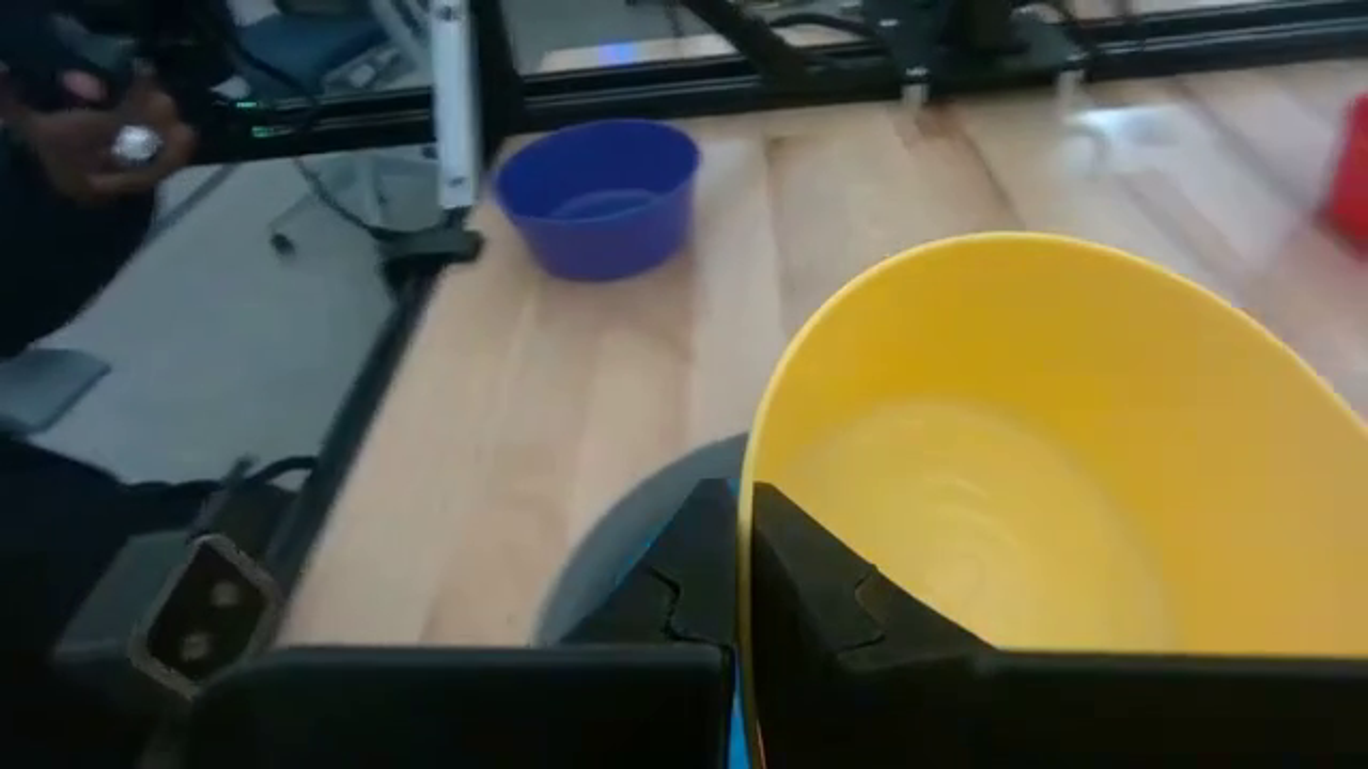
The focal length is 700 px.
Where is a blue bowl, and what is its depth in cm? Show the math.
Position in the image: (595, 182)
Edges: (499, 200), (691, 200)
Size in the image = 691 - 499 = 192 px
Physical size ≈ 11.0 cm
Distance from the camera = focal length × physical size / size in the image = 700 × 11.0 / 192 = 40.1 cm
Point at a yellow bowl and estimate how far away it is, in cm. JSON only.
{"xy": [1048, 430], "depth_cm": 14.7}
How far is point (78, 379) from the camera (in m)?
0.711
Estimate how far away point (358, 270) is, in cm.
201.5
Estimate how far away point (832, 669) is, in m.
0.058
